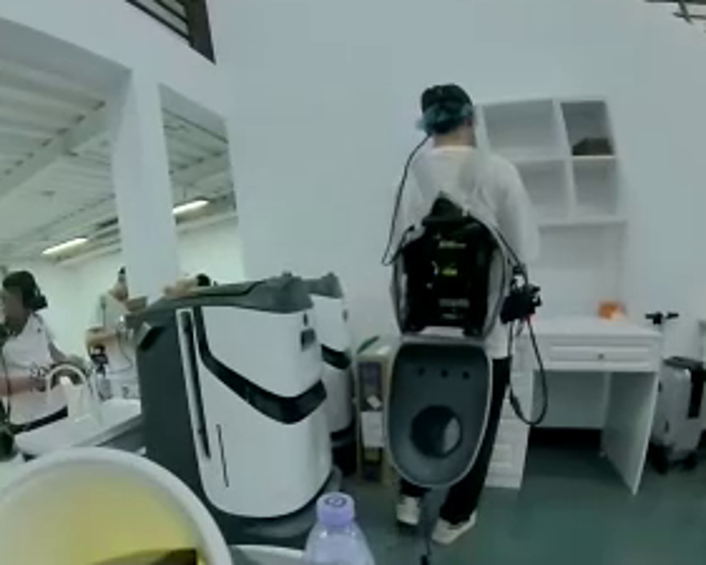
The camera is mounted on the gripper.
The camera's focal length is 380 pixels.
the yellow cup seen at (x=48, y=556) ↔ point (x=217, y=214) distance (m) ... 5.2
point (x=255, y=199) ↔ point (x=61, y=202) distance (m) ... 2.9
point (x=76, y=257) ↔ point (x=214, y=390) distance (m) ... 4.7
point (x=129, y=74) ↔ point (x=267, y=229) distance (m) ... 1.3
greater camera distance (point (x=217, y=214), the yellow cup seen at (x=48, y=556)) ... point (x=217, y=214)
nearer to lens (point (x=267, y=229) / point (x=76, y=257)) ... point (x=267, y=229)
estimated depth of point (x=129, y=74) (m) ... 1.7
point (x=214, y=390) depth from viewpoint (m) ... 1.1
